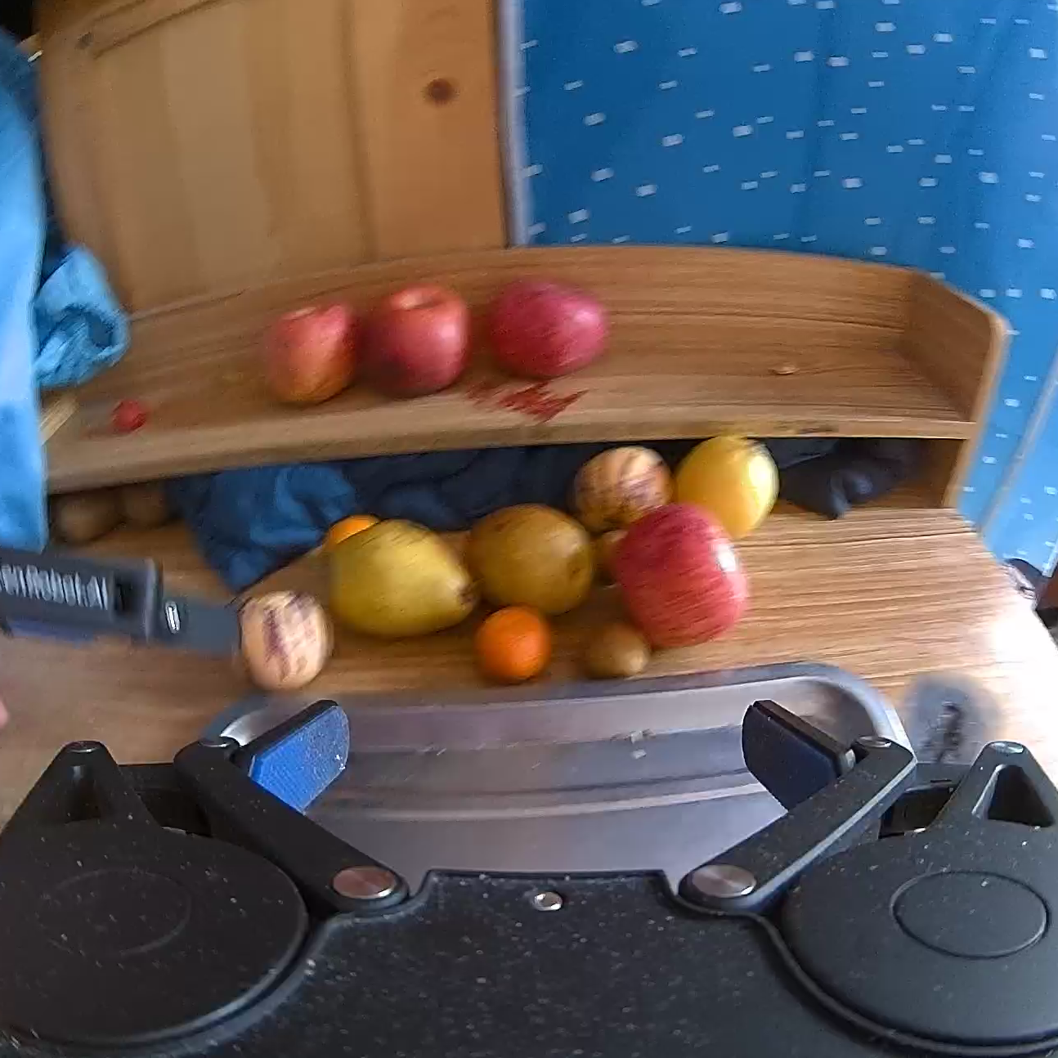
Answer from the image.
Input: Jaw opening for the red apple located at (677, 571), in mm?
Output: Looks like 52 mm.
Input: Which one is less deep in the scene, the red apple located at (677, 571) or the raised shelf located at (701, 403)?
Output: Going with the red apple.
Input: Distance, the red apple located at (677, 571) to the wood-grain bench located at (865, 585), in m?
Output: Around 0.137 m, point to point.
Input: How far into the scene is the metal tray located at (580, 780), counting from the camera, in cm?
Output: Maybe 22.9 cm.
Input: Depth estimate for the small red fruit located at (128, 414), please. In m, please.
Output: 0.342 m from the camera.
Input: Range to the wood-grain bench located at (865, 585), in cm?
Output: Around 30.2 cm.
